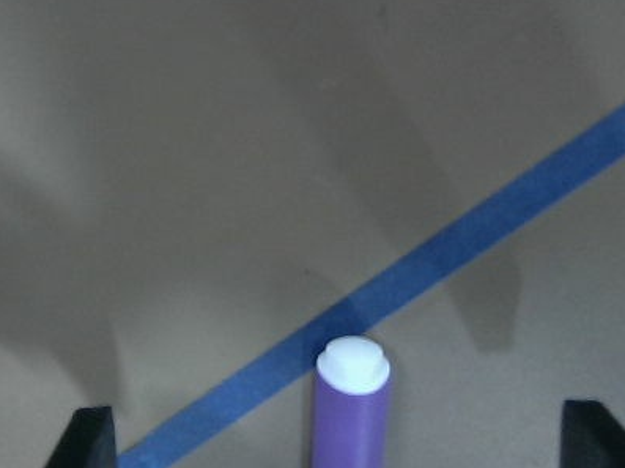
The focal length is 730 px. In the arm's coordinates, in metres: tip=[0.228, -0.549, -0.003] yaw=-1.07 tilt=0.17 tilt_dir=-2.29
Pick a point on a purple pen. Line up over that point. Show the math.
Purple pen: pixel (355, 371)
Where the gripper would land: (333, 419)
Gap right in the picture ≈ 0.003 m
Gap up in the picture ≈ 0.016 m
Picture right, in the arm's axes = (cos(yaw), sin(yaw)) = (cos(-1.07), sin(-1.07)) = (0.480, -0.877)
Picture up, in the arm's axes = (-sin(yaw), cos(yaw)) = (0.877, 0.480)
Move = gap right × picture right + gap up × picture up = 0.003 × (0.480, -0.877) + 0.016 × (0.877, 0.480) = (0.015, 0.005) m
Goal = tip + move = (0.228, -0.549) + (0.015, 0.005) = (0.243, -0.544) m
Distance to move = √(0.015² + 0.005²) = 0.016 m
Lined up already (within 0.02 m)? 0.016 < 0.02, so yes
